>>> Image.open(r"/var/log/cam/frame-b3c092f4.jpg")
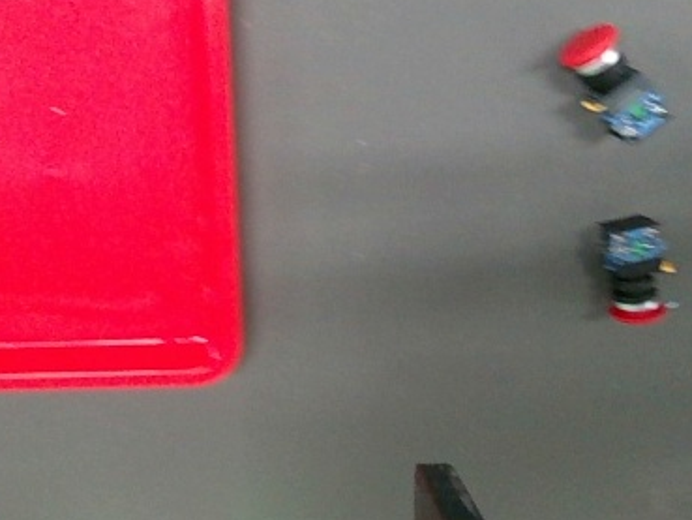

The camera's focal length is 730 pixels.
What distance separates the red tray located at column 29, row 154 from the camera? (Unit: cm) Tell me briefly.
49.9 cm.
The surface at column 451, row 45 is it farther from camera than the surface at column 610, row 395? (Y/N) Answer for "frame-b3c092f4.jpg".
N
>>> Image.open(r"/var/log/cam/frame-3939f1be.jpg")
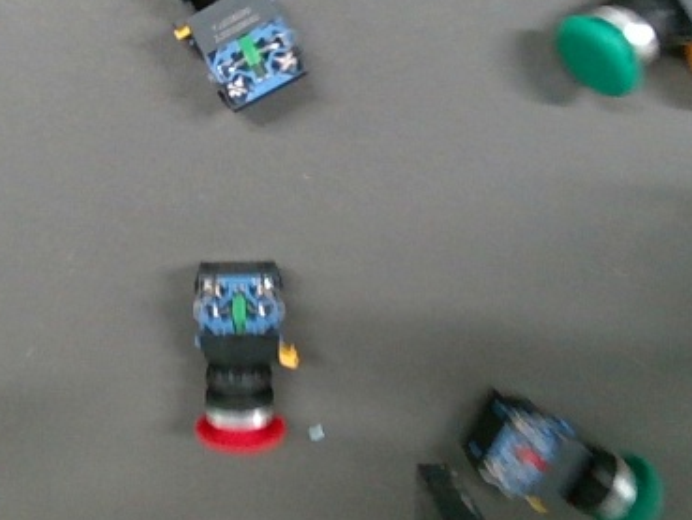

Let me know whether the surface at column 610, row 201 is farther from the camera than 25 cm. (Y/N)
Y
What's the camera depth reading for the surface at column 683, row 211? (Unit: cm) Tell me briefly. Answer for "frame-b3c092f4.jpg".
Estimated at 57.9 cm.
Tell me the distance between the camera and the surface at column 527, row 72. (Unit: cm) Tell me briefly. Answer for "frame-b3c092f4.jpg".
Estimated at 52.6 cm.
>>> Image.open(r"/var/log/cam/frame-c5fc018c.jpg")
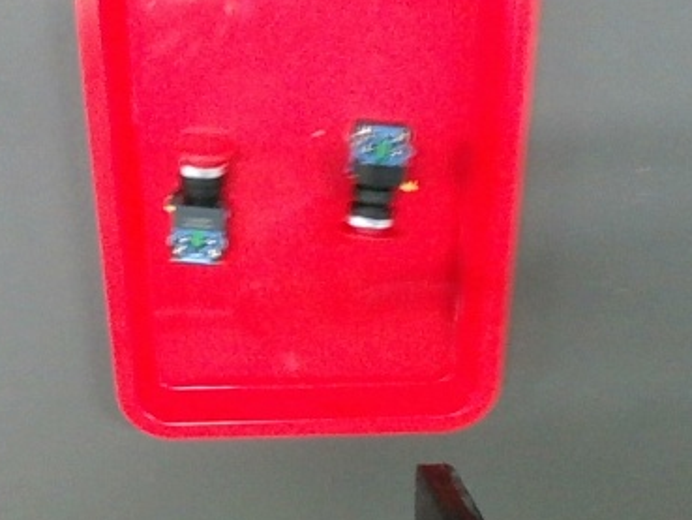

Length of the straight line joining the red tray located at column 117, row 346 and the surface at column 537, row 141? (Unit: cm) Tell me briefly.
Roughly 30.9 cm.
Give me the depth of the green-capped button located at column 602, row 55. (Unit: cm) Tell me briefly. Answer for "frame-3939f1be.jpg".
Roughly 30.1 cm from the viewpoint.
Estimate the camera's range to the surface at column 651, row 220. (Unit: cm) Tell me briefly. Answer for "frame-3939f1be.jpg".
34.9 cm or so.
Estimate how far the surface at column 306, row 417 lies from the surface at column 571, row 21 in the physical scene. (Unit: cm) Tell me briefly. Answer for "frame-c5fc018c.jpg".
Best guess: 31.1 cm.
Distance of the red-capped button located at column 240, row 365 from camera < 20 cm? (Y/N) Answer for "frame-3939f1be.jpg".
N
